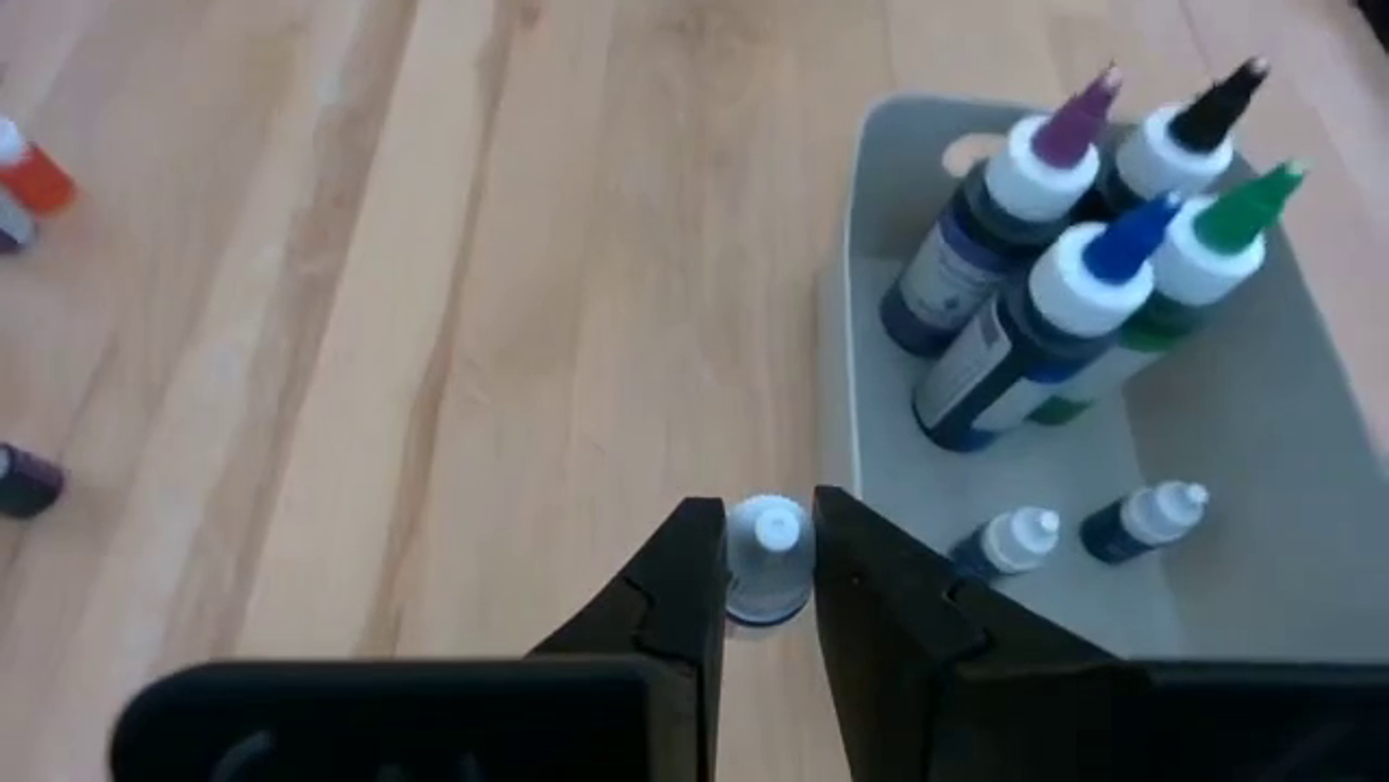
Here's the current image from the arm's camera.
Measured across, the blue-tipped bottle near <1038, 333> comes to 31mm.
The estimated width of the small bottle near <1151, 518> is 18mm.
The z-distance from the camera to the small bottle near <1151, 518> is 220mm.
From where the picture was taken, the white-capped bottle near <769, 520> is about 100mm away.
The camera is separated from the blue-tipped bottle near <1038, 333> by 194mm.
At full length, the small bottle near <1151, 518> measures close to 44mm.
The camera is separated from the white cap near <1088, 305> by 180mm.
